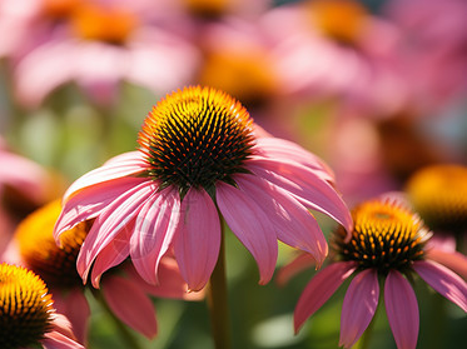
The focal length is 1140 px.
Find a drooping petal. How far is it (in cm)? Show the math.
Position in the image: (304, 188)
Edge pixels: (249, 160), (351, 217)
Apparent size = sqrt((351 - 249)**2 + (217 - 160)**2) = 117 px
True size ~ 3.3 cm
Depth = focal length * true size / apparent size = 1140 * 3.3 / 117 = 32.2 cm
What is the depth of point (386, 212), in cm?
34.5
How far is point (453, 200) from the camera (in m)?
0.415
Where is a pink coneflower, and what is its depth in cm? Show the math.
Position in the image: (198, 192)
Edge pixels: (63, 212), (331, 177)
Apparent size = sqrt((331 - 63)**2 + (212 - 177)**2) = 270 px
True size ~ 7.6 cm
Depth = focal length * true size / apparent size = 1140 * 7.6 / 270 = 32.1 cm
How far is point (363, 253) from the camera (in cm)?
33.1
